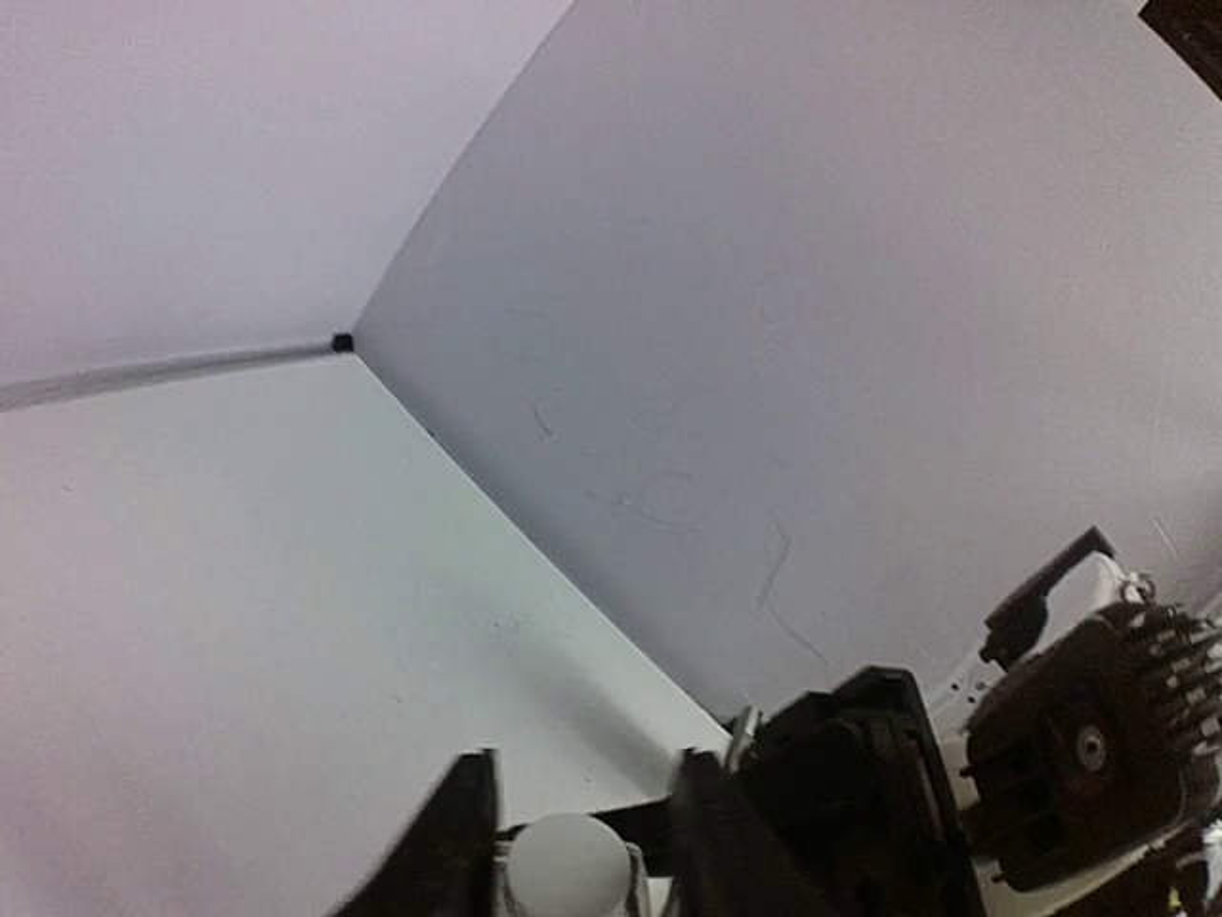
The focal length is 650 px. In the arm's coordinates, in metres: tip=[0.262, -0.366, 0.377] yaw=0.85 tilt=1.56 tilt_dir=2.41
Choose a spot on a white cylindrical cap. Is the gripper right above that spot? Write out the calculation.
White cylindrical cap: pixel (569, 864)
Going straight down, the gripper lands: below the image
Gap right in the image ≈ -0.008 m
Gap up in the image ≈ -0.020 m, ignoring height (the point only appears above the landing spot because of the viewpoint)
Image right, in the arm's axes = (cos(yaw), sin(yaw)) = (cos(0.85), sin(0.85)) = (0.660, 0.751)
Image up, in the arm's axes = (-sin(yaw), cos(yaw)) = (-0.751, 0.660)
Move = gap right * image right + gap up * image up = -0.008 * (0.660, 0.751) + (-0.020) * (-0.751, 0.660) = (0.010, -0.019) m
New position = tip + move = (0.262, -0.366) + (0.010, -0.019) = (0.272, -0.385) m
Length of the move = sqrt(0.010^2 + (-0.019)^2) = 0.021 m
Lined up (within 0.02 m)? 0.021 >= 0.02, so no
